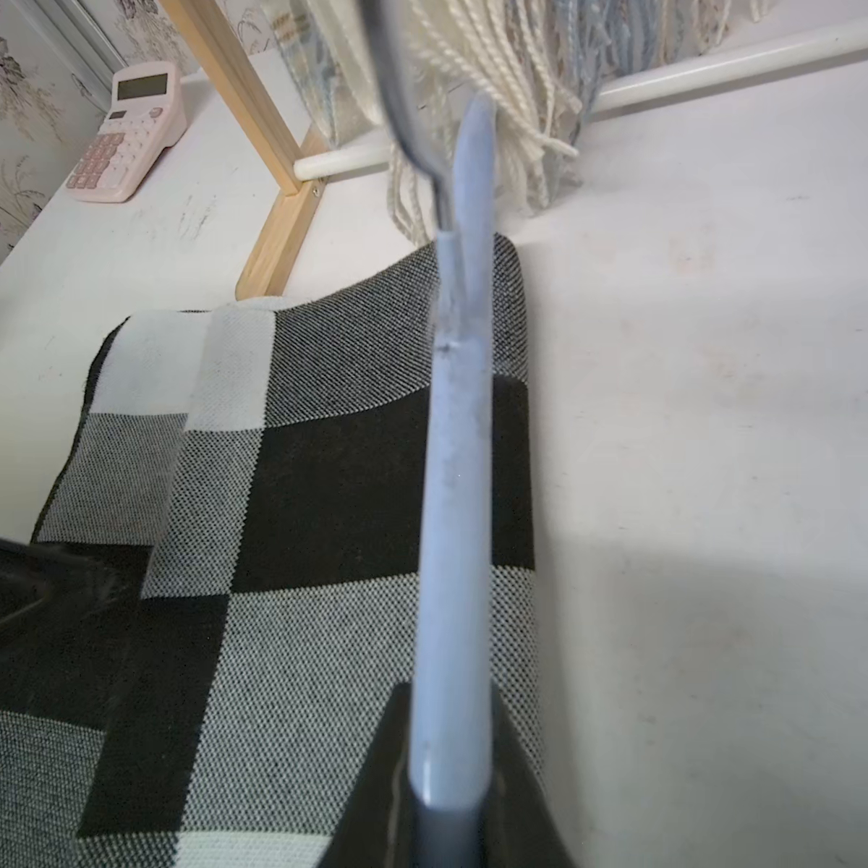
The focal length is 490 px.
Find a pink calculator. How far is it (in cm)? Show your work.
Position in the image: (144, 124)
Opposite edges: (104, 202), (168, 61)
Size in pixels = sqrt((168 - 104)^2 + (202 - 61)^2) = 155 px
Physical size ≈ 15.1 cm
Depth = focal length * physical size / size in pixels = 490 * 15.1 / 155 = 47.7 cm
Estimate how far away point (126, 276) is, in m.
0.41
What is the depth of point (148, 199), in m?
0.46
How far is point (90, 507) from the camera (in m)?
0.27
